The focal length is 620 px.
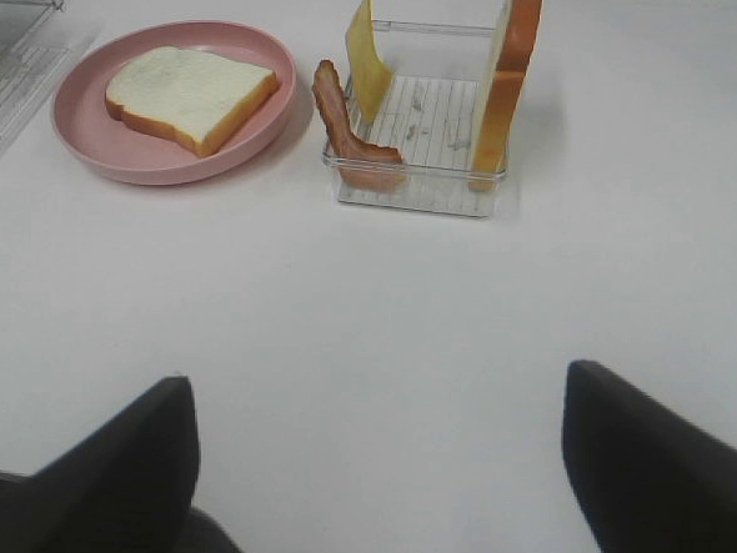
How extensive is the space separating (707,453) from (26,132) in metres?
0.59

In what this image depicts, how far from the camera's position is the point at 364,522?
0.34 m

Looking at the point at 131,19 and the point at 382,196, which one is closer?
the point at 382,196

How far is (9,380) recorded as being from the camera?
399mm

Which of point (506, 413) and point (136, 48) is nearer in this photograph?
point (506, 413)

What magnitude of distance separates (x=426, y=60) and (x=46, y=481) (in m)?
0.54

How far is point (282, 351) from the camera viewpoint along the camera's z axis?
403 millimetres

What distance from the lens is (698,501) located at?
0.08 meters

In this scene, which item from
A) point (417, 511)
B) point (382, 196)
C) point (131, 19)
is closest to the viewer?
point (417, 511)

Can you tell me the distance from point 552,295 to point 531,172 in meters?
0.12

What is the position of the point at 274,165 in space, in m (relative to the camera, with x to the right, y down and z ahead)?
(-0.077, -0.091, 0.510)

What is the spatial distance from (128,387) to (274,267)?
0.400 ft

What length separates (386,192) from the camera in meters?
0.47

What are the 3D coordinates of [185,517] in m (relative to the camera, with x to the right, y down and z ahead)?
(-0.033, 0.044, 0.116)

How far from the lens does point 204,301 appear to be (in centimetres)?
42.9

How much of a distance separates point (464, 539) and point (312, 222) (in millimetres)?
242

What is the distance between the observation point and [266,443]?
14.43 inches

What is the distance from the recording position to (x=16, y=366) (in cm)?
40.4

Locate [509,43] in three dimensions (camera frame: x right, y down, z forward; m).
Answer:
(0.090, -0.150, 0.396)

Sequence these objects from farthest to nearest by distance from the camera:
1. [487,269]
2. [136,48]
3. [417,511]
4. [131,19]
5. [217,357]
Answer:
[131,19] > [136,48] > [487,269] > [217,357] > [417,511]

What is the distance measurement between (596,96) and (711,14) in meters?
0.19

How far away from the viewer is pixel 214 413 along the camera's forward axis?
1.243 ft

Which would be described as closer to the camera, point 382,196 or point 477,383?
point 477,383
